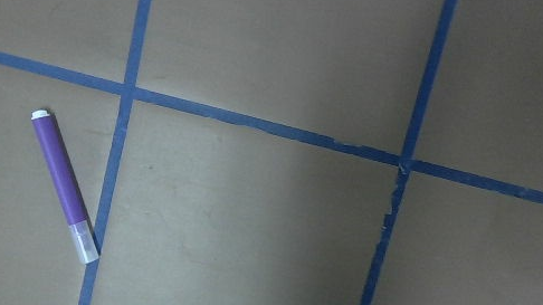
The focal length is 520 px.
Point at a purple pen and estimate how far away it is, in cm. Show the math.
Location: (45, 124)
Opposite edges: (39, 109), (92, 260)
Span in pixels = √((92 - 39)² + (260 - 109)²) = 160 px
Physical span ≈ 13.4 cm
Distance from the camera = focal length × physical span / span in pixels = 520 × 13.4 / 160 = 43.5 cm
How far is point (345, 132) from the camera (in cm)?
43.8
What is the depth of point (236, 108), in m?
0.44
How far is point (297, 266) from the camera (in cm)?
45.9
